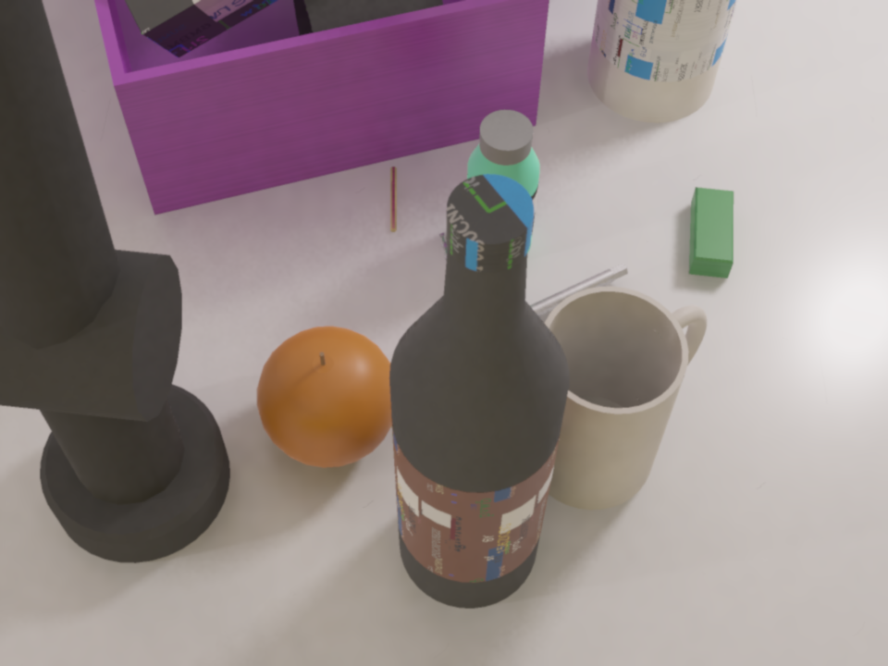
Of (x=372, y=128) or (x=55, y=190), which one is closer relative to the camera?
(x=55, y=190)

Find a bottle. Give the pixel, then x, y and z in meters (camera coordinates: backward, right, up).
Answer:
(476, 408), at (-0.486, 0.013, -0.030)

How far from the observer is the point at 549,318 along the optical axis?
24.37 inches

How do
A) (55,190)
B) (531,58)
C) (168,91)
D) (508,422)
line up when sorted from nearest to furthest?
1. (55,190)
2. (508,422)
3. (168,91)
4. (531,58)

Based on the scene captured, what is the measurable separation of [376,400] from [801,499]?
0.25 metres

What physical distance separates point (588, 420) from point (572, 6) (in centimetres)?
40.6

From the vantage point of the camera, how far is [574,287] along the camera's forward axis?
74.8cm

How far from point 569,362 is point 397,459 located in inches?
6.23

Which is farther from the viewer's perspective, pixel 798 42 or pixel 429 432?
pixel 798 42

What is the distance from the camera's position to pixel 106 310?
517mm

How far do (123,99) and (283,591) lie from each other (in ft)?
0.95

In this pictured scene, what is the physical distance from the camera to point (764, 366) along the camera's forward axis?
73.8 cm

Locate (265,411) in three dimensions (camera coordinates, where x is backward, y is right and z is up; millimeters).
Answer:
(-662, -95, -42)

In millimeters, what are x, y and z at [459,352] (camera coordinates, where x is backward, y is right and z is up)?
(-473, 6, -8)

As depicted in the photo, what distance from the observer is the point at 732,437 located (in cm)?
71.4

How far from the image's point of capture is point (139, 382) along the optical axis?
530mm

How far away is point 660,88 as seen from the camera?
0.81 metres

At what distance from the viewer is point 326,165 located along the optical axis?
804 millimetres
